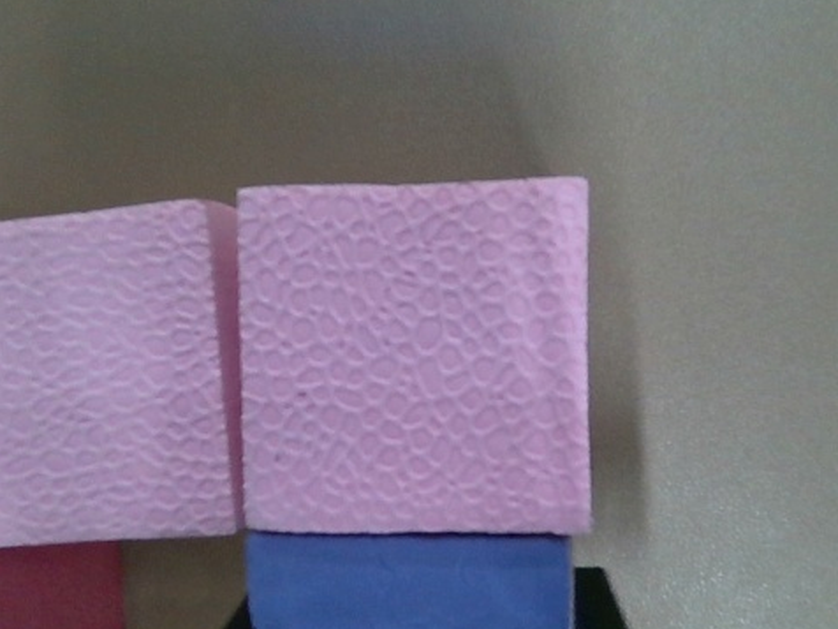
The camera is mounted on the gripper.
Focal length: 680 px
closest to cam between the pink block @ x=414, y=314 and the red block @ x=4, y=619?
The pink block.

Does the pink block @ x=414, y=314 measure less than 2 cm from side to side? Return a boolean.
False

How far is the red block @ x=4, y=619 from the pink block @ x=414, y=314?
Around 11.4 cm.

